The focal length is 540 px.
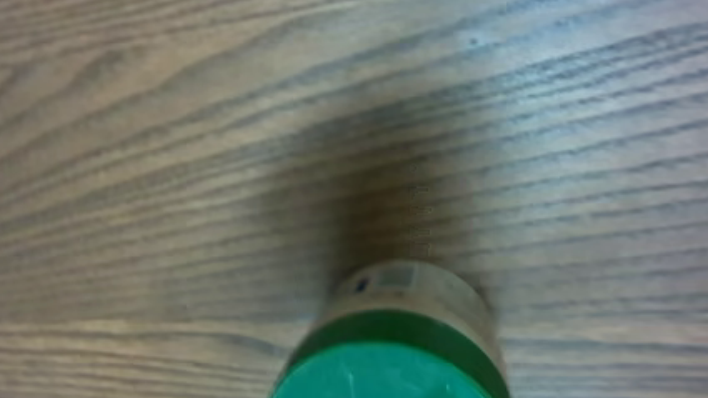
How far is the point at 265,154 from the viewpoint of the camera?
0.701ft

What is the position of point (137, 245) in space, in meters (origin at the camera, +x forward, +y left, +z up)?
(0.228, 0.095, -0.020)

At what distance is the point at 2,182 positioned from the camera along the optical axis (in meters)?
0.235

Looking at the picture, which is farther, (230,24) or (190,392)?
(190,392)

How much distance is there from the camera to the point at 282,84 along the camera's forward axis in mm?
209

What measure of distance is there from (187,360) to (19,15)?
16.8 centimetres

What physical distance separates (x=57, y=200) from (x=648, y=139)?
0.236m

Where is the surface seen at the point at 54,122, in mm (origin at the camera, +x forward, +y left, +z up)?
(227, 132, 34)

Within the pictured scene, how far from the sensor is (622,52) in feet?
0.626

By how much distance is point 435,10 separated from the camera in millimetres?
198

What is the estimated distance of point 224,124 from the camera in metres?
0.215

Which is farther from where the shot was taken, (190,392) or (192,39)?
(190,392)

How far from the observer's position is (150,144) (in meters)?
0.221

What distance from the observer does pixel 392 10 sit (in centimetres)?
20.0

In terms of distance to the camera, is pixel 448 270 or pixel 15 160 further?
pixel 15 160

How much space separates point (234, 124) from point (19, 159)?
0.107 m

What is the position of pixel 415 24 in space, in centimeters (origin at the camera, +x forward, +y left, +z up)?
(19.9, -2.1, 6.2)

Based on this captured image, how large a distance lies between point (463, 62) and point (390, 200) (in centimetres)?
5.5

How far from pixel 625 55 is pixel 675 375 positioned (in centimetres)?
11.3

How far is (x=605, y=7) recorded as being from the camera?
190mm
